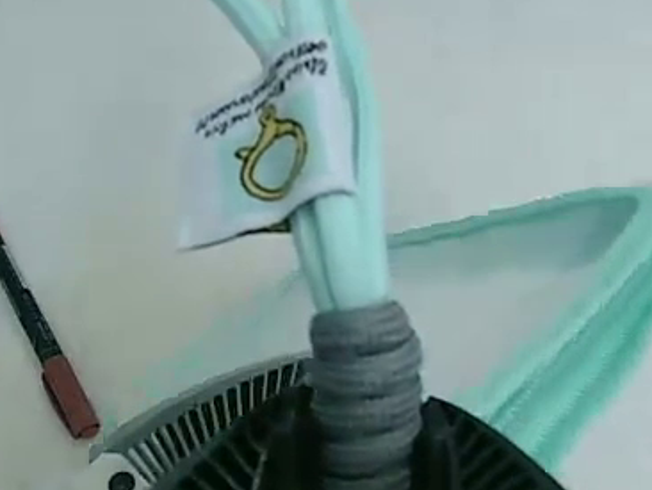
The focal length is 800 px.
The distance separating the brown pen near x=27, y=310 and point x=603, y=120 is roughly 11 in.
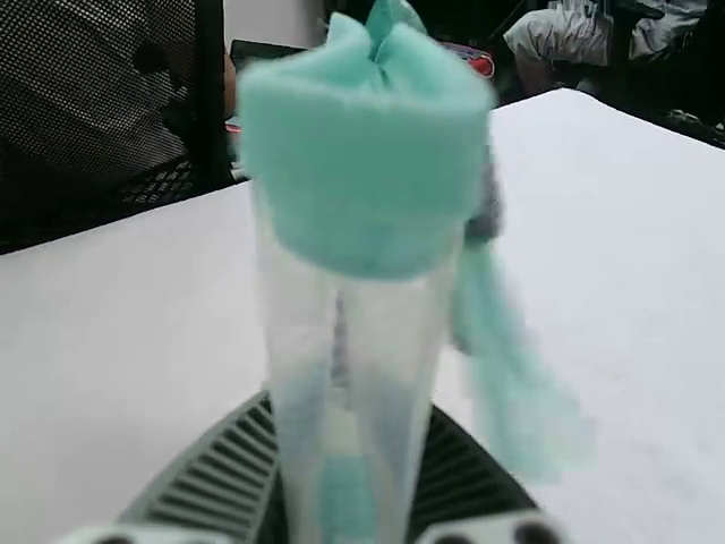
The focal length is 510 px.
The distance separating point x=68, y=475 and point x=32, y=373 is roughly 3 in.
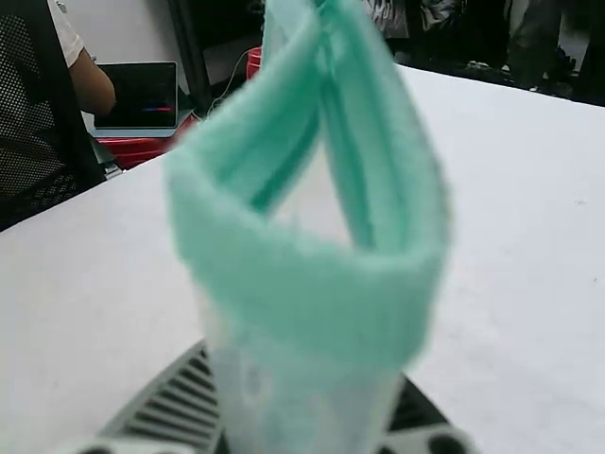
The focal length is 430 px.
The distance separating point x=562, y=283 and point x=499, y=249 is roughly 2 in.
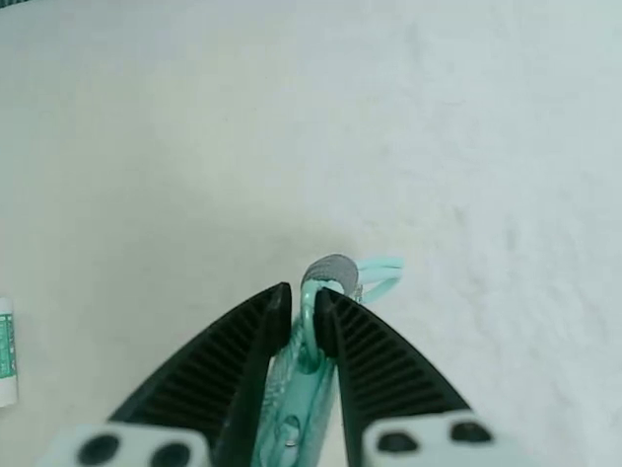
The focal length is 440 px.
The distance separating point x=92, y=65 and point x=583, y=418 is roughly 16 in.
